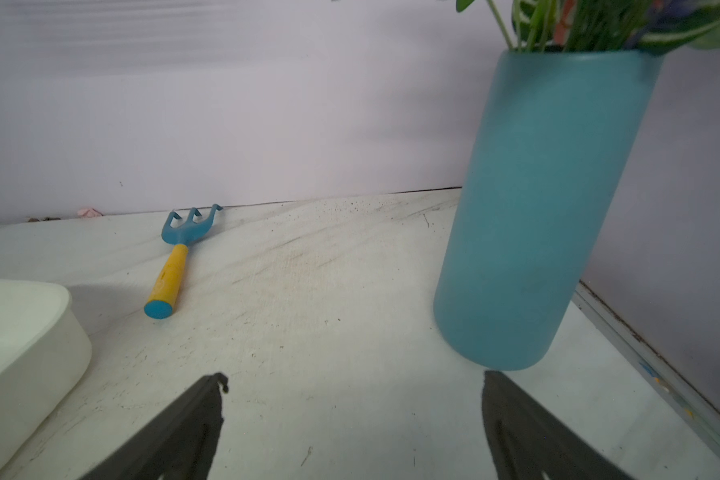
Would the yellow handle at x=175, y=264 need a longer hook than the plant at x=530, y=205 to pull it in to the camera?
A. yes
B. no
A
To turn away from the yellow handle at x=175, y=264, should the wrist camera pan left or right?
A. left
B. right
B
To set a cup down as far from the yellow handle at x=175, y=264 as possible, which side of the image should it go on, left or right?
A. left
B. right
B
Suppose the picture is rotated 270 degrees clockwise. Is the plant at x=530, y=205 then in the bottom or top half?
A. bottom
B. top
B
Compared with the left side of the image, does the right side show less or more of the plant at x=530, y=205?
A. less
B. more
B
